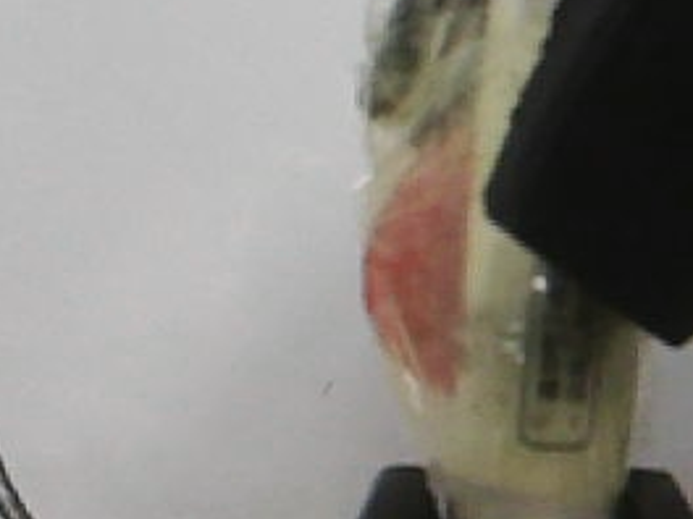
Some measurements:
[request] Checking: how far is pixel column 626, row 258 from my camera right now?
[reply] About 9 cm from the camera.
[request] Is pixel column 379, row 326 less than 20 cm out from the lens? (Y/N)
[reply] Y
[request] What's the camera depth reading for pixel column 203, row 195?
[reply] Estimated at 21 cm.
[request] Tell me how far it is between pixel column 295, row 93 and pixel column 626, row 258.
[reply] About 13 cm, straight-line.
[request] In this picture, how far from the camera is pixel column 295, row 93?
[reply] The depth is 22 cm.
